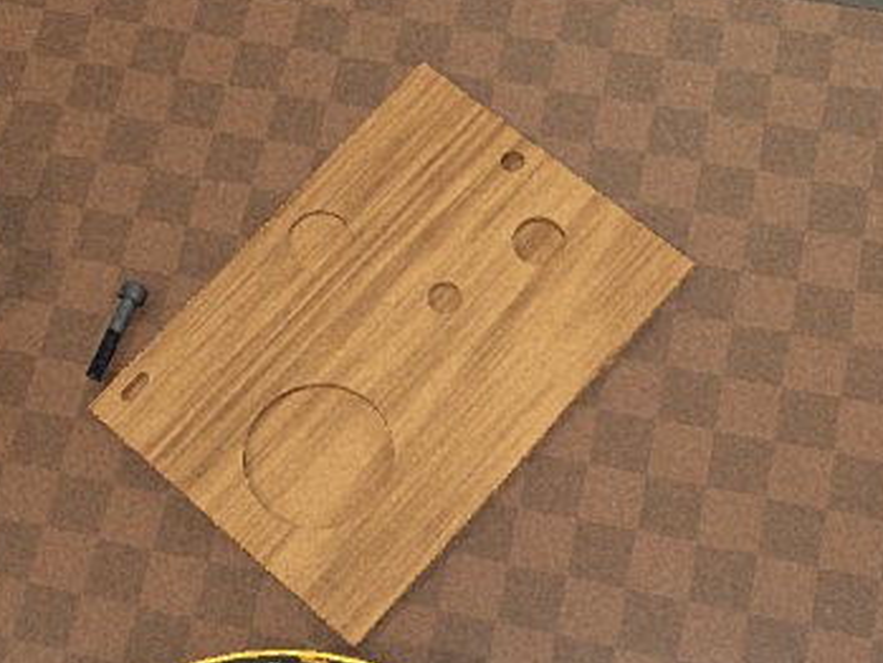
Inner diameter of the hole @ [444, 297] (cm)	1.1 centimetres
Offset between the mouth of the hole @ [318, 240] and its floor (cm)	0.3 centimetres
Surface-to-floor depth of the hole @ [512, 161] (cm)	0.6 centimetres
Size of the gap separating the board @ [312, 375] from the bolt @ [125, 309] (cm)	0.4 centimetres
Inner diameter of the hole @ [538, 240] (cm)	1.8 centimetres
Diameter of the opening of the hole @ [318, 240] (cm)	2.2 centimetres
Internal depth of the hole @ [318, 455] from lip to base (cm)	0.4 centimetres
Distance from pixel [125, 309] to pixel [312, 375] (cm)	6.9 centimetres
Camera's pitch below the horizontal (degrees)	69 deg
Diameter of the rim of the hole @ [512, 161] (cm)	0.8 centimetres
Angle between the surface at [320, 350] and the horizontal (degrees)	0 deg
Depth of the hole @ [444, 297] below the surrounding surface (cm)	0.4 centimetres
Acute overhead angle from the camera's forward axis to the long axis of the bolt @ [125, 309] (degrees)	25 deg
